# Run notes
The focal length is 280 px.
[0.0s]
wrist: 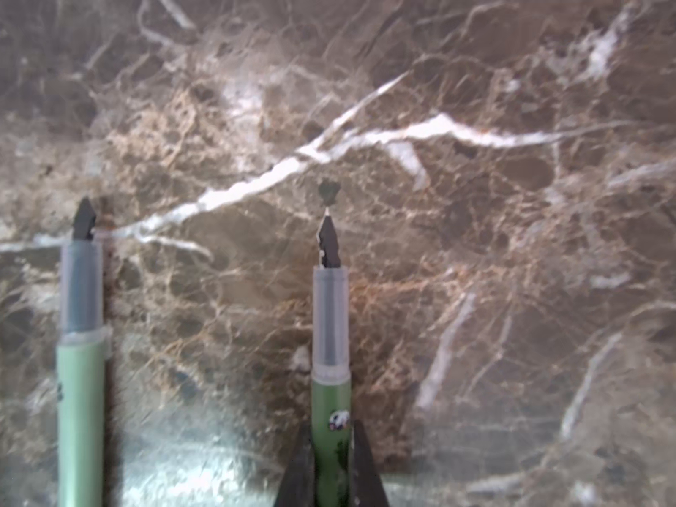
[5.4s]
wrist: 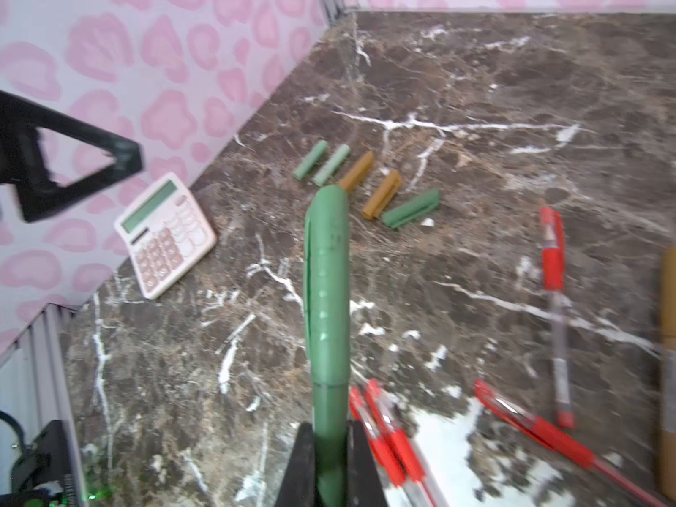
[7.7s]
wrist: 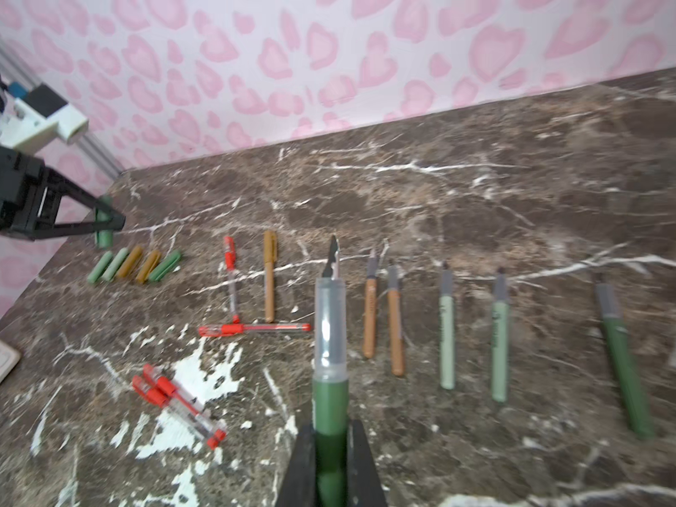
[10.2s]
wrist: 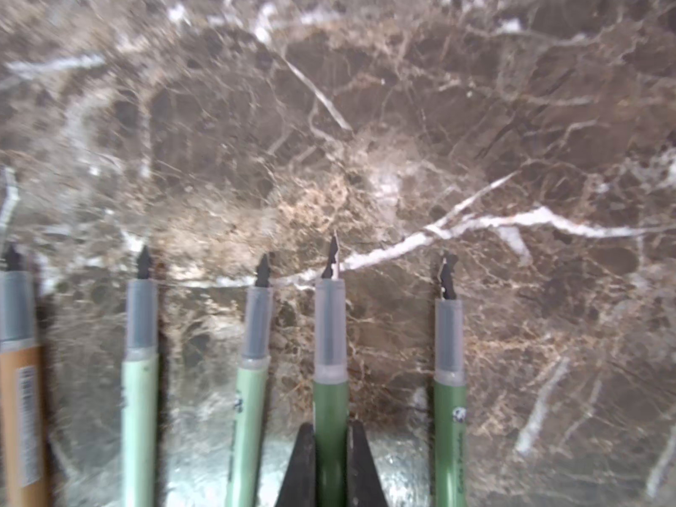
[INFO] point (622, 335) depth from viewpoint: 12.8 cm
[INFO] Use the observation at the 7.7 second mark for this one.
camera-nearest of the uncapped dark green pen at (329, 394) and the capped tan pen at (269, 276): the uncapped dark green pen
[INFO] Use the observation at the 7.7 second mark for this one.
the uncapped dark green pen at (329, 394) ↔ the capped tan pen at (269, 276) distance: 29.6 cm
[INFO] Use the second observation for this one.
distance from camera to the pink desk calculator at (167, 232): 38.9 cm
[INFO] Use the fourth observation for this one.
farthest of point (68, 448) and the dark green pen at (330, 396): point (68, 448)
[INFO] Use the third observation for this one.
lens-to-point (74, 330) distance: 42.3 cm
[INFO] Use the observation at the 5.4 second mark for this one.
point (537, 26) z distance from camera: 34.0 cm
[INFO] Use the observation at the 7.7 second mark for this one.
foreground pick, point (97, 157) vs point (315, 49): point (315, 49)
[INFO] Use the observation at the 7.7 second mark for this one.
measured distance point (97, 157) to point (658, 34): 109.8 cm
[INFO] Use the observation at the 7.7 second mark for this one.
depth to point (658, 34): 40.3 cm
